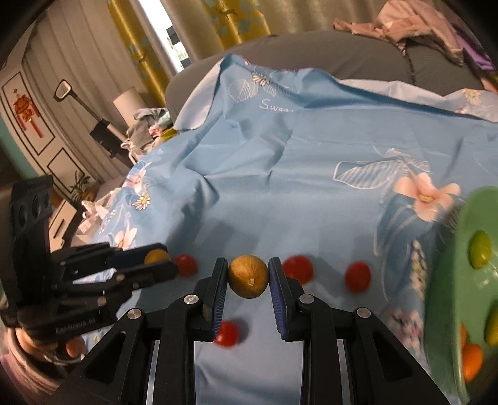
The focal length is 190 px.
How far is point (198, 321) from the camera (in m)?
0.070
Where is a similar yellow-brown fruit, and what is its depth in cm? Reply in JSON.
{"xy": [247, 276], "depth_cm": 10.8}
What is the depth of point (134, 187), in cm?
42.2
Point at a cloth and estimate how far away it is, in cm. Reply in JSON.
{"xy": [295, 155], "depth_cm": 27.6}
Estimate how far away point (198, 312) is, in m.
0.075
